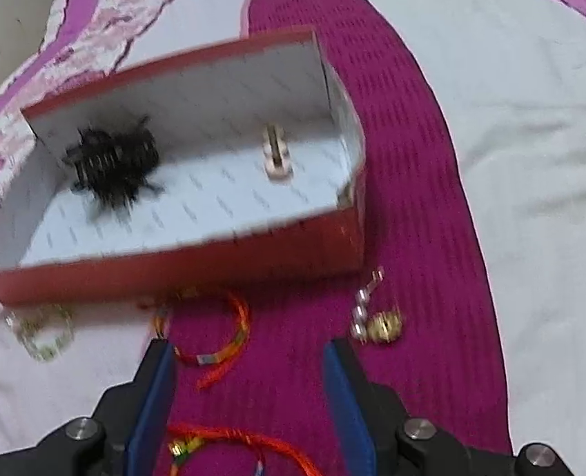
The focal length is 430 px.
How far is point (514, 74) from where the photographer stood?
0.32 meters

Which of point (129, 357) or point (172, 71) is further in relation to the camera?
point (172, 71)

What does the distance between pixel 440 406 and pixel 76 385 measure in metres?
0.20

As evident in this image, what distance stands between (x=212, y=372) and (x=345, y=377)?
0.408 feet

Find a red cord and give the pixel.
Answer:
[219,474]

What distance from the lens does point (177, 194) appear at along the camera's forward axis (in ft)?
1.02

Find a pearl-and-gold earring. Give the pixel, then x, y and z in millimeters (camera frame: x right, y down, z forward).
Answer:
(374, 319), at (41, 41, 207)

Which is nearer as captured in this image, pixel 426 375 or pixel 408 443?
pixel 408 443

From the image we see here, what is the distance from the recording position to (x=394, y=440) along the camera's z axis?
0.07 metres

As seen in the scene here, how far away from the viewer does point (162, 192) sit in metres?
0.32

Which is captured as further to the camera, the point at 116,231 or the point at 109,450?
the point at 116,231

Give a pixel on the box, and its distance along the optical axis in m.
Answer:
(177, 257), 0.217 m

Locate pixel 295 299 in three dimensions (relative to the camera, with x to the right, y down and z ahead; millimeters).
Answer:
(2, 33, 227)

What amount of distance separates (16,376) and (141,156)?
0.20 m

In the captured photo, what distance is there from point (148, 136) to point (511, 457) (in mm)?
340

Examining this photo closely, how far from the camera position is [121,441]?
0.230 feet

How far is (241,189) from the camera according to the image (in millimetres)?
299

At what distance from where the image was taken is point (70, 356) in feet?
0.75

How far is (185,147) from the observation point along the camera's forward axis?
354 mm

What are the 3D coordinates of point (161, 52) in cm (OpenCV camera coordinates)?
(-18.6, -27.2, 55.4)
